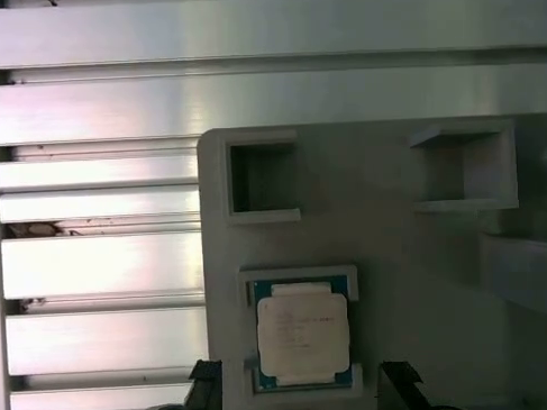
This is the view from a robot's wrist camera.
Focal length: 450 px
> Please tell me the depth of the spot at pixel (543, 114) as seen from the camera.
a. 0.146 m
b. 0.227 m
b.
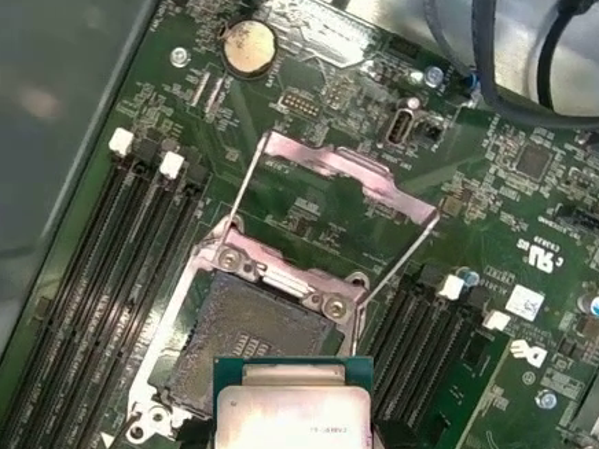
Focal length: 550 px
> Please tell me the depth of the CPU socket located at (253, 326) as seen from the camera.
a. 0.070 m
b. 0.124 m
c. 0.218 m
c.
